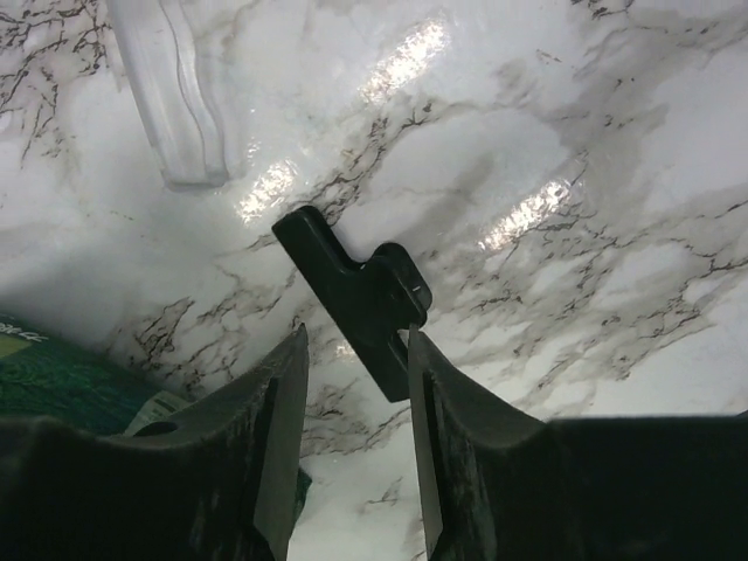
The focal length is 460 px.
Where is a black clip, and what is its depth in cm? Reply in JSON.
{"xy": [378, 297], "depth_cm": 19.7}
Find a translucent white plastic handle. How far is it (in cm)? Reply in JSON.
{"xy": [152, 28], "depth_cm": 18.0}
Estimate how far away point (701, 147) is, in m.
0.183
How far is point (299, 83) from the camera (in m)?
0.186
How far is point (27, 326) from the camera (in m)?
0.223
